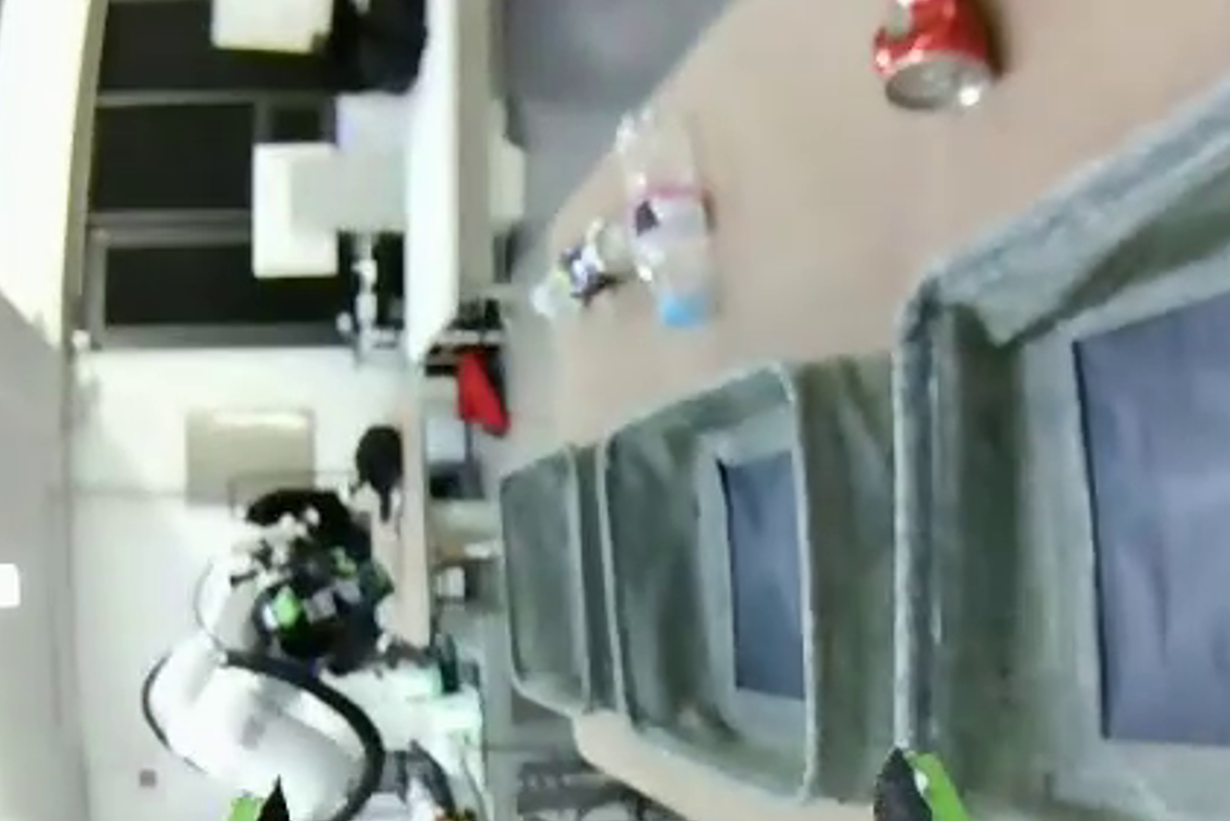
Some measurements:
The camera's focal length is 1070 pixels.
The true width of the bottle at (670, 229) is 0.057 m.
Of the two, the red can and the bottle at (670, 229), the one nearest the camera is the red can.
